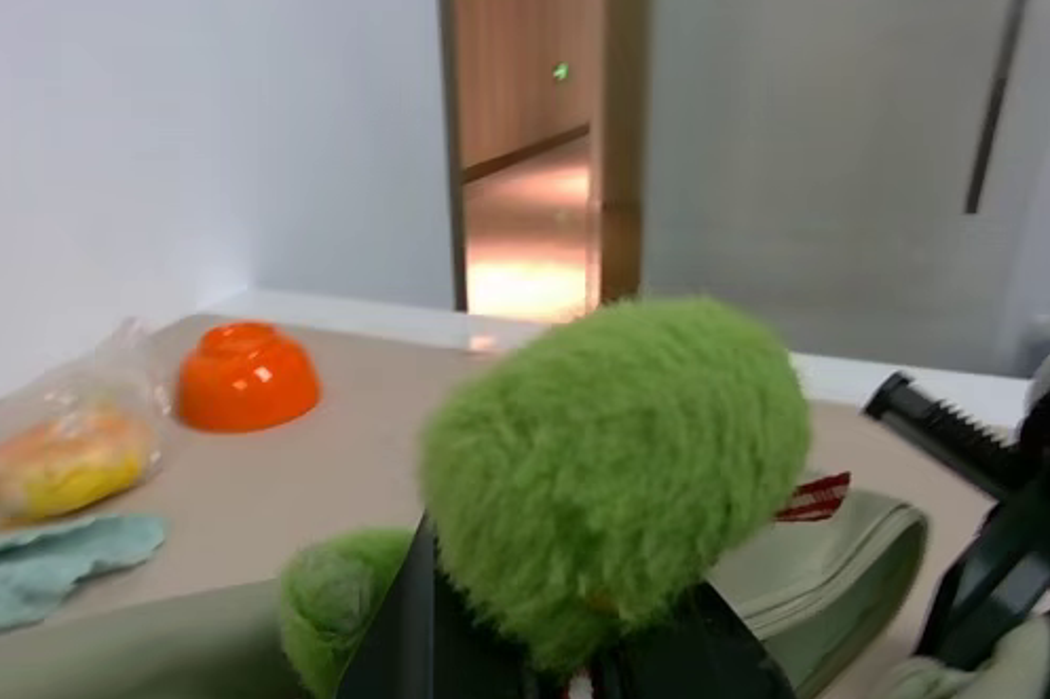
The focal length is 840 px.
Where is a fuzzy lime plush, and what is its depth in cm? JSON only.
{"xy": [592, 471], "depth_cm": 6.4}
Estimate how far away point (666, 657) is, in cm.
6.4
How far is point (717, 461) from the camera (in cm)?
6.6
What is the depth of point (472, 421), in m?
0.069
